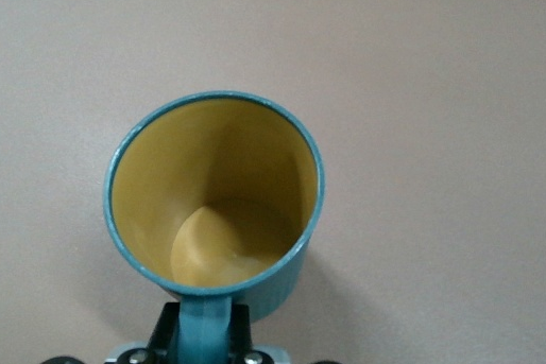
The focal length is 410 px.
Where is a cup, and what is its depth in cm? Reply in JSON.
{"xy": [212, 193], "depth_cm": 22.5}
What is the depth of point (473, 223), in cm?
23.2
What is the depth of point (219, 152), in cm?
19.3
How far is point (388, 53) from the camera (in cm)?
29.7
